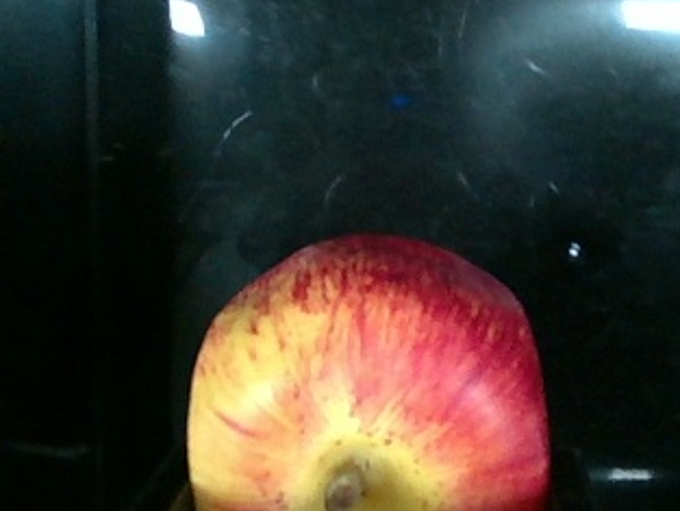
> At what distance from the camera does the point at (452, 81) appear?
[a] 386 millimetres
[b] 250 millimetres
b
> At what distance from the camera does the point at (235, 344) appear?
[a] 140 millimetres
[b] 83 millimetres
a
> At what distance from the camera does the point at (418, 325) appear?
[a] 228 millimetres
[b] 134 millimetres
b
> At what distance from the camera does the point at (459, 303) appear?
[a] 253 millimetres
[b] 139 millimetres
b
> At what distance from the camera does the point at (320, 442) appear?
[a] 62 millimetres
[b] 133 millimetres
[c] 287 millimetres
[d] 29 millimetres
b
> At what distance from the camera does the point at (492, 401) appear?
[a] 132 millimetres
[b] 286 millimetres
a
